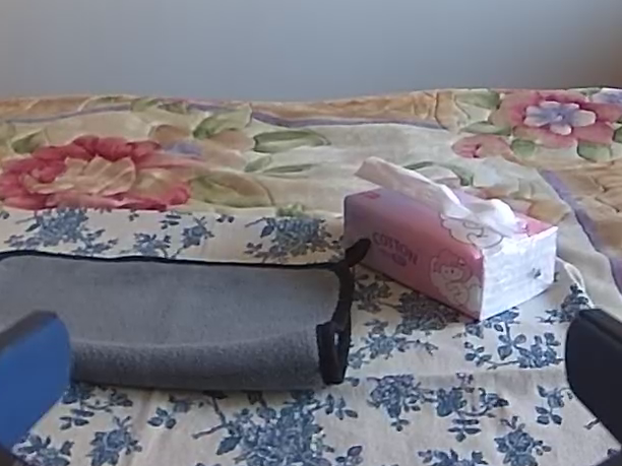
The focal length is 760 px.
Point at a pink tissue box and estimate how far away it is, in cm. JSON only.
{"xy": [455, 260], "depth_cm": 49.1}
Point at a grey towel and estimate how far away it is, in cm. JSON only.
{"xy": [150, 324], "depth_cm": 46.2}
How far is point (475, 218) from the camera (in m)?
0.488
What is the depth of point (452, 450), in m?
0.358
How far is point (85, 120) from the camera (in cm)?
98.1
